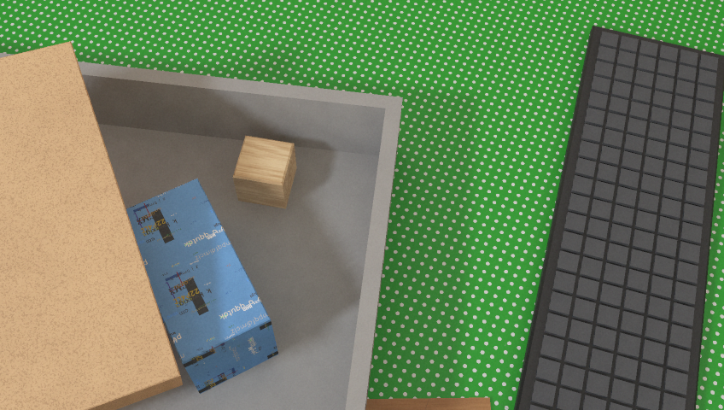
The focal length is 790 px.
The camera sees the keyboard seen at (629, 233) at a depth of 66.0 centimeters.
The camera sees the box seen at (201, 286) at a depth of 56.0 centimeters.
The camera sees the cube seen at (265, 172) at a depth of 64.8 centimeters.
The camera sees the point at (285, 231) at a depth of 66.8 centimeters.
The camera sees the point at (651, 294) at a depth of 63.7 centimeters.
